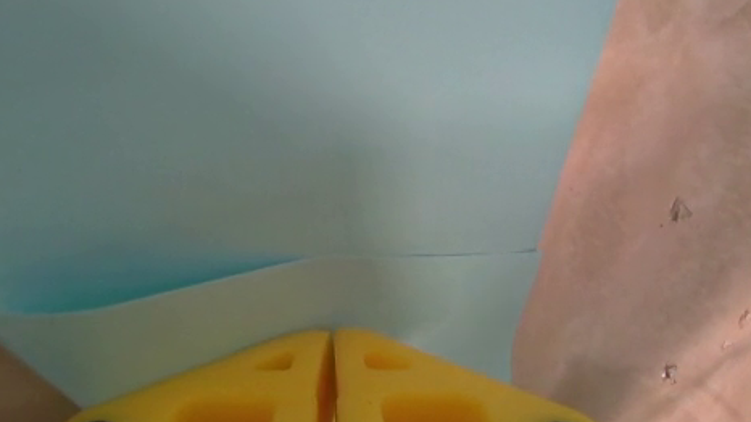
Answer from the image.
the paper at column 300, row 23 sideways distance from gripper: Left by 0.003 m
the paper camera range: 0.075 m
